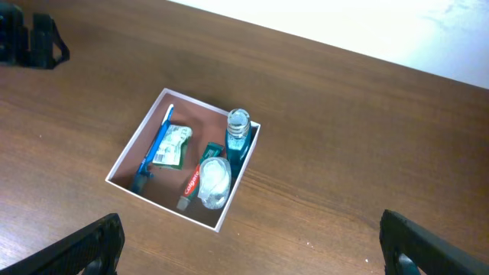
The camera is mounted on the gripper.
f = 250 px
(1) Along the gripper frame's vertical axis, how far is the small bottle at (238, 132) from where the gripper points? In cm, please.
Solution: For the arm to point straight at the small bottle at (238, 132), its up/down shift in the gripper's own frame is 7.0cm down.
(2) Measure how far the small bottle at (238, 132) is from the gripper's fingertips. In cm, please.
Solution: The small bottle at (238, 132) sits 26.3cm from the gripper's fingertips.
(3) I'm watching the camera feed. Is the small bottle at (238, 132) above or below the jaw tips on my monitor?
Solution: In the image, the small bottle at (238, 132) is above the jaw tips.
